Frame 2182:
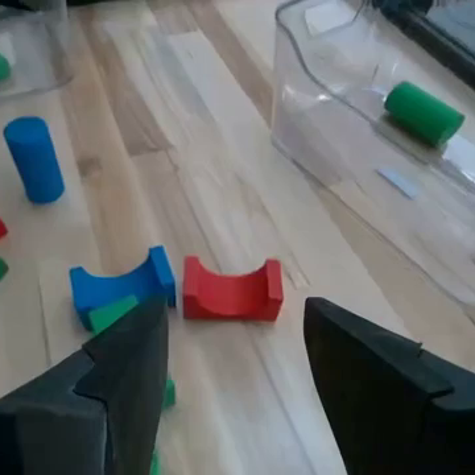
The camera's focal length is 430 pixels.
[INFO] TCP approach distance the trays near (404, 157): 27.9 cm
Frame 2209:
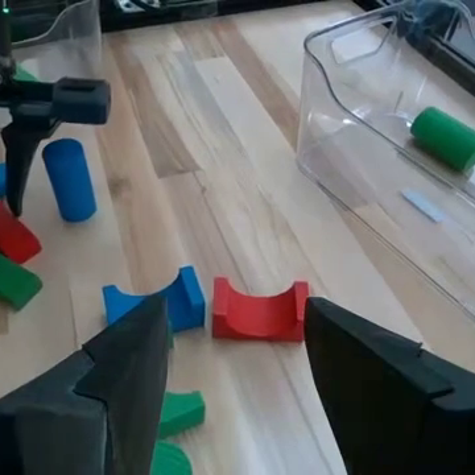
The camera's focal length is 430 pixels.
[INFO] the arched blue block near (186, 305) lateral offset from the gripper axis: left 2.2 cm
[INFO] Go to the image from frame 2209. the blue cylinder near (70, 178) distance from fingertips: 23.9 cm
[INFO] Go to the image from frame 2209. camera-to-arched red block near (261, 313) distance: 28.1 cm
